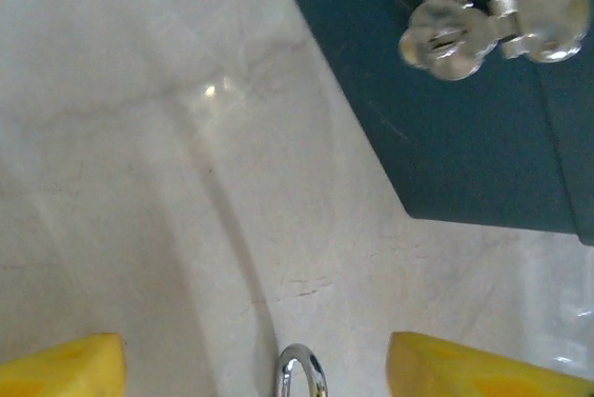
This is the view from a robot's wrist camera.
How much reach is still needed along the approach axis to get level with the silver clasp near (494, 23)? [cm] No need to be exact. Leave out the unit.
3
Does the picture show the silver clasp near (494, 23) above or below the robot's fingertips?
above
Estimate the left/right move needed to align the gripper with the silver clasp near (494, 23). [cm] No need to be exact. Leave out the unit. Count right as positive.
5
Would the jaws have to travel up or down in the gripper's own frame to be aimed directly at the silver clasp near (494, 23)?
up
